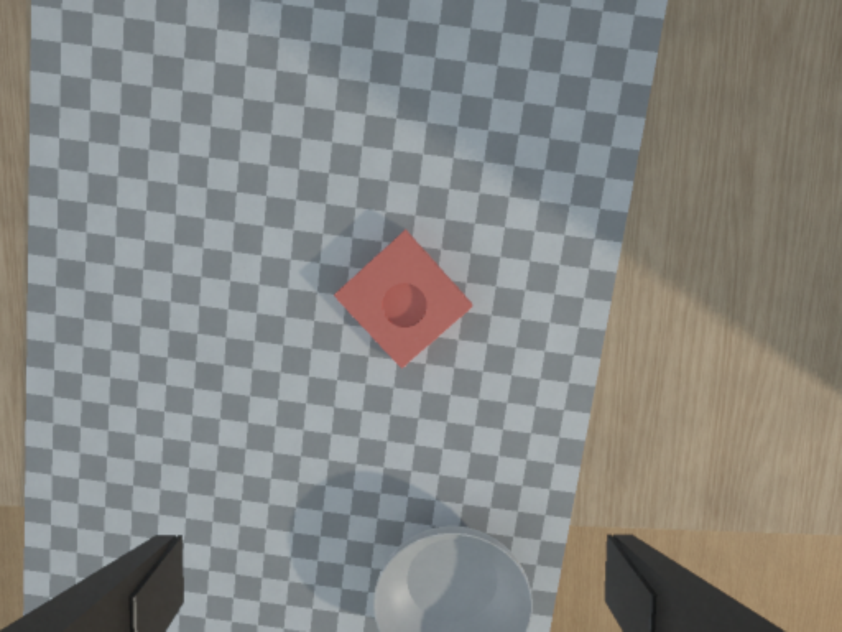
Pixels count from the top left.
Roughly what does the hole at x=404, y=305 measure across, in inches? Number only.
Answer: 1.2
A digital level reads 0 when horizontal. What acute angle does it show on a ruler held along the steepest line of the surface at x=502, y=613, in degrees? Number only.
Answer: 39
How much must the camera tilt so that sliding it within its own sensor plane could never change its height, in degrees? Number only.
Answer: 11
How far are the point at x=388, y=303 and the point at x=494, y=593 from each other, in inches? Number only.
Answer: 9.2
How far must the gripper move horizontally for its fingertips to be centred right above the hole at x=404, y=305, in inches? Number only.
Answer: 0.6
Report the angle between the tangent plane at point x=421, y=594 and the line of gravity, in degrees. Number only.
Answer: 89
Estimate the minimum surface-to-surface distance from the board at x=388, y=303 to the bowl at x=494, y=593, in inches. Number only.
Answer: 4.5
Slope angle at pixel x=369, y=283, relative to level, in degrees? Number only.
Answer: 0
